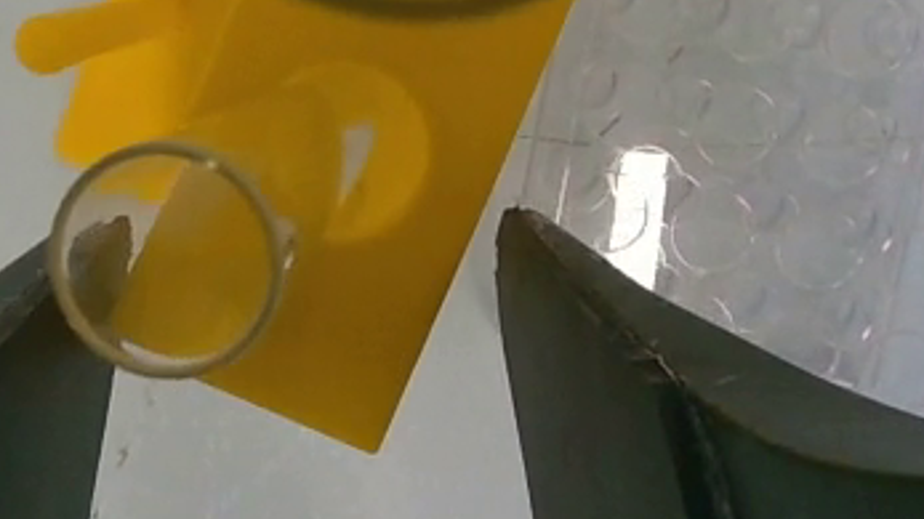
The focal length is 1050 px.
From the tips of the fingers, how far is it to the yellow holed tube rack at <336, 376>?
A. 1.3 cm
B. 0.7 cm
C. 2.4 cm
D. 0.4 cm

C

